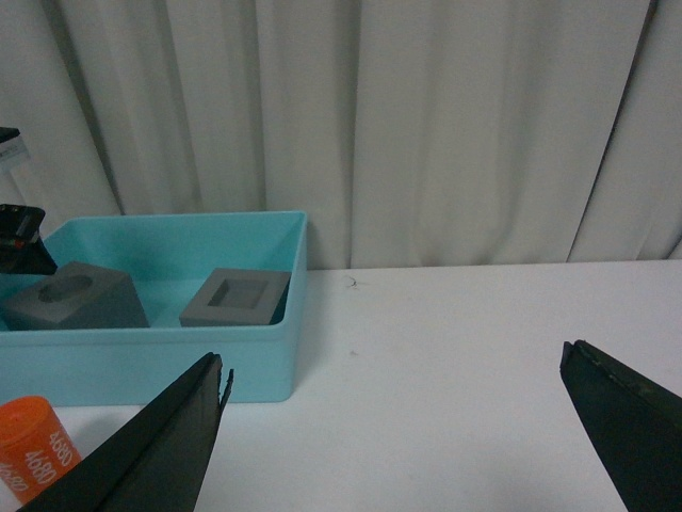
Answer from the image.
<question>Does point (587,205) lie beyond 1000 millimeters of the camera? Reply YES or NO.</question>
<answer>NO</answer>
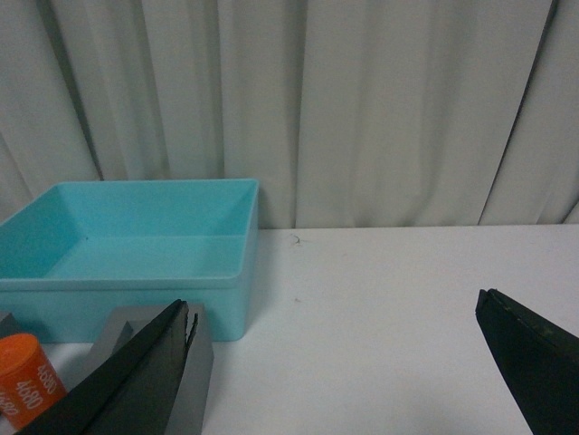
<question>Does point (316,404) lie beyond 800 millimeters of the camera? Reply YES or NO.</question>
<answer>NO</answer>
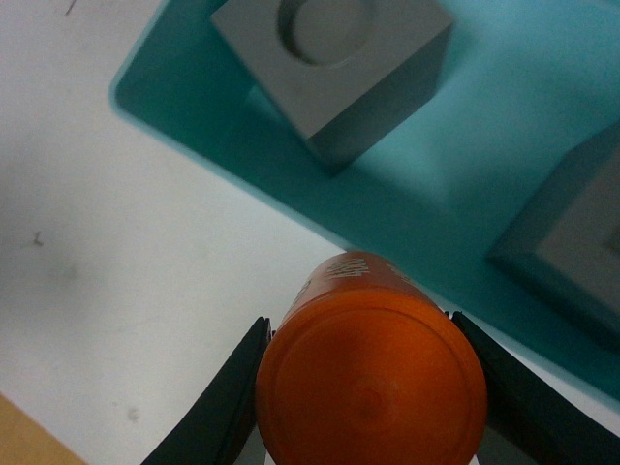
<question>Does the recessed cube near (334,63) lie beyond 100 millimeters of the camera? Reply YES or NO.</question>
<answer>YES</answer>
